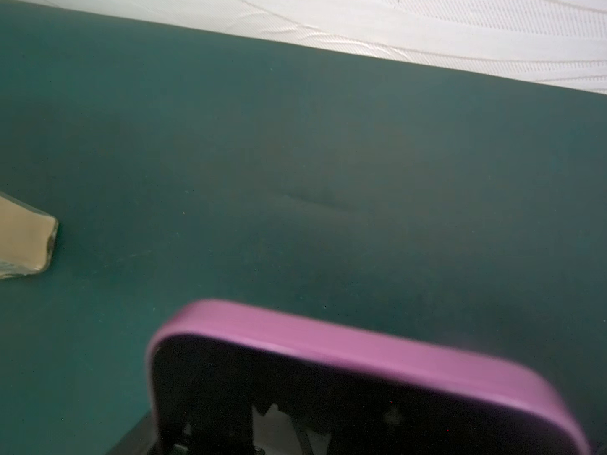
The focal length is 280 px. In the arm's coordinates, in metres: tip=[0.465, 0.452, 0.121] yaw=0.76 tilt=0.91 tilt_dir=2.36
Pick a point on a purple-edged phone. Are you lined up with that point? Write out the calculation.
Purple-edged phone: at (471, 417)
Spot straight below the gripper: (325, 369)
Gap right in the picture ≈ 0.025 m
Gap up in the picture ≈ -0.003 m
Picture right, in the arm's axes = (cos(yaw), sin(yaw)) = (cos(0.76), sin(0.76)) = (0.725, 0.689)
Picture up, in the arm's axes = (-sin(yaw), cos(yaw)) = (-0.689, 0.725)
Move = gap right × picture right + gap up × picture up = 0.025 × (0.725, 0.689) + (-0.003) × (-0.689, 0.725) = (0.020, 0.015) m
Target = tip + move = (0.465, 0.452) + (0.020, 0.015) = (0.485, 0.467) m
Length of the move = √(0.020² + 0.015²) = 0.025 m
Lined up (within 0.02 m)? 0.025 ≥ 0.02, so no
